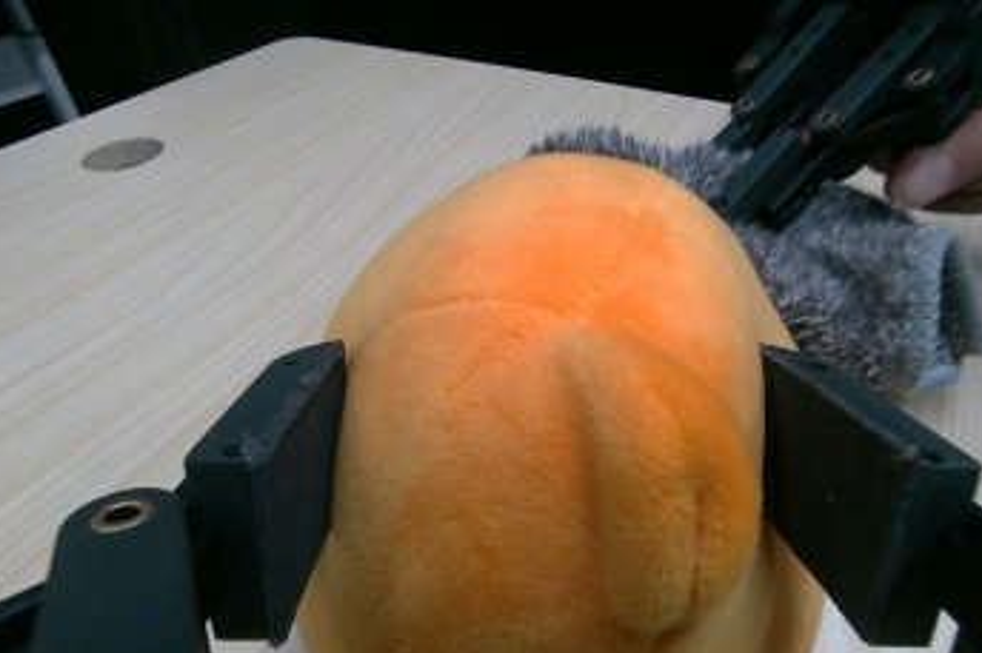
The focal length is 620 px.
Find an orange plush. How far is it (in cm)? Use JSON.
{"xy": [555, 551], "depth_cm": 7.5}
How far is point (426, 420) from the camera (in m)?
0.079
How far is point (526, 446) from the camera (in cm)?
7.5
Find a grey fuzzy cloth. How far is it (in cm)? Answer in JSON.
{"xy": [866, 278], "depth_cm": 16.1}
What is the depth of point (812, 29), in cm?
19.6
